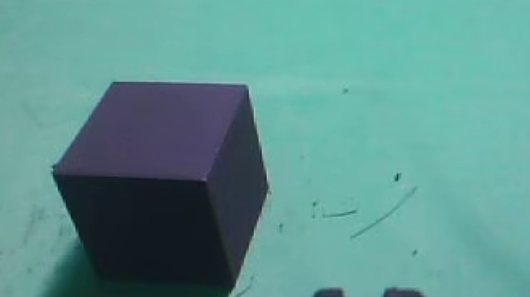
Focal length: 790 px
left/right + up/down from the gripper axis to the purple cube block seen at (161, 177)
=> Left 0.062 meters, down 0.050 meters.
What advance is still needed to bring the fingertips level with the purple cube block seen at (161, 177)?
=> Approximately 0.127 meters.
